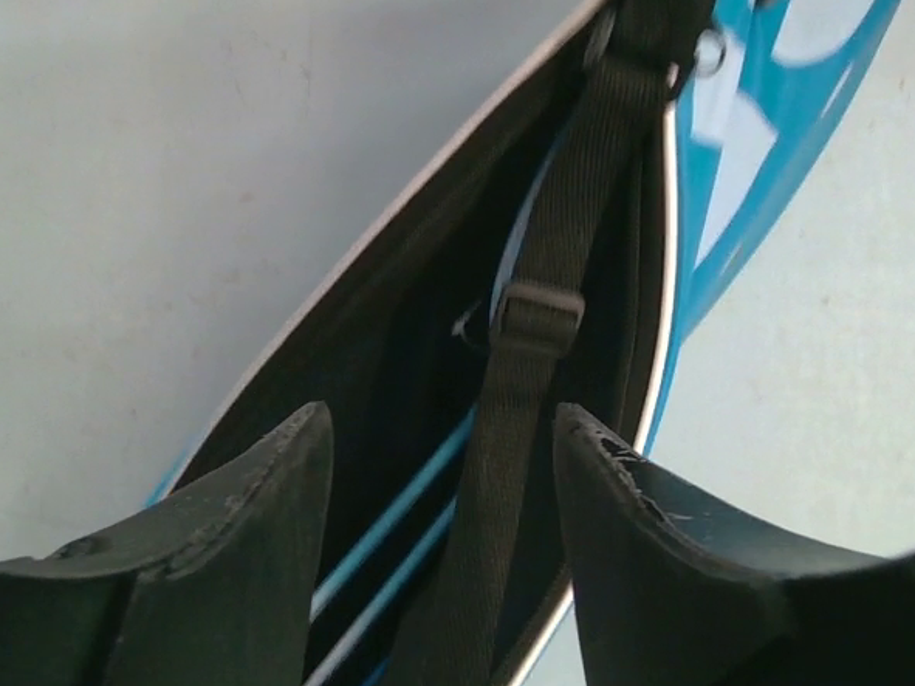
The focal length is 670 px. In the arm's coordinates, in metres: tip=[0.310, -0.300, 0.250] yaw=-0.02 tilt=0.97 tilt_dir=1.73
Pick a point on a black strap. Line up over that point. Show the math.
Black strap: at (443, 679)
Spot straight below the gripper: (478, 409)
Offset right in the image ≈ -0.011 m
Offset up in the image ≈ -0.077 m
Image right, in the arm's axes = (cos(yaw), sin(yaw)) = (cos(-0.02), sin(-0.02)) = (1.000, -0.020)
Image up, in the arm's axes = (-sin(yaw), cos(yaw)) = (0.020, 1.000)
Move = offset right × image right + offset up × image up = -0.011 × (1.000, -0.020) + (-0.077) × (0.020, 1.000) = (-0.013, -0.077) m
Target = tip + move = (0.310, -0.300) + (-0.013, -0.077) = (0.297, -0.377) m
Distance to move = √((-0.013)² + (-0.077)²) = 0.078 m
Already lined up (within 0.02 m)? 0.078 ≥ 0.02, so no
